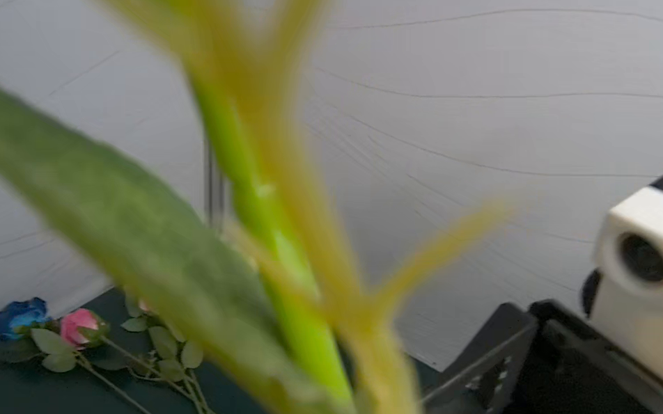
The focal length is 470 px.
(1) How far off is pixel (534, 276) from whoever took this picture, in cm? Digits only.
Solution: 67.8
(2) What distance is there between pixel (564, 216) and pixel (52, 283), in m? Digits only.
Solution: 0.781
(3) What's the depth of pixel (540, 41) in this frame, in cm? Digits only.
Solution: 58.7
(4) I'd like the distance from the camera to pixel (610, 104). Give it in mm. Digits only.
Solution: 560
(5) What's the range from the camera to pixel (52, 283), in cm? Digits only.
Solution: 76.5
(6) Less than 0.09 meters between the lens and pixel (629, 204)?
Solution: no
